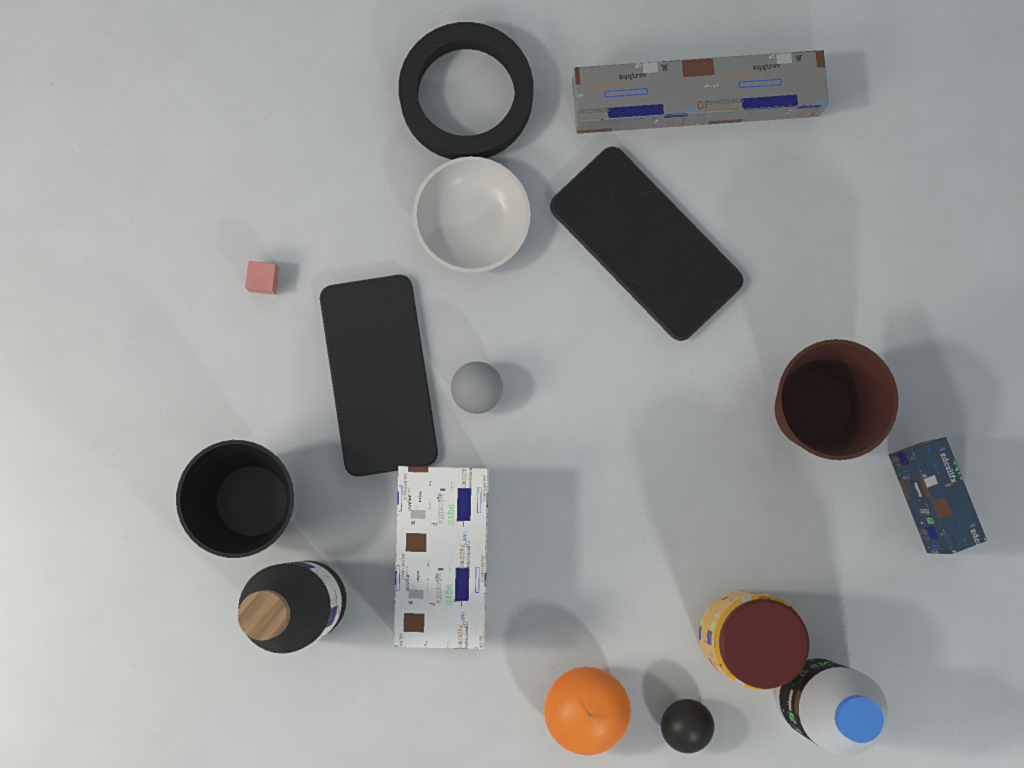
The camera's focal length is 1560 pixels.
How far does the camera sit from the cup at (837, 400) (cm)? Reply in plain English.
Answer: Estimated at 120.2 cm.
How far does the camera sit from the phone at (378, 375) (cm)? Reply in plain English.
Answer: Estimated at 119.6 cm.
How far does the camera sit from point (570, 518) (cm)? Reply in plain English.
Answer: Estimated at 119.5 cm.
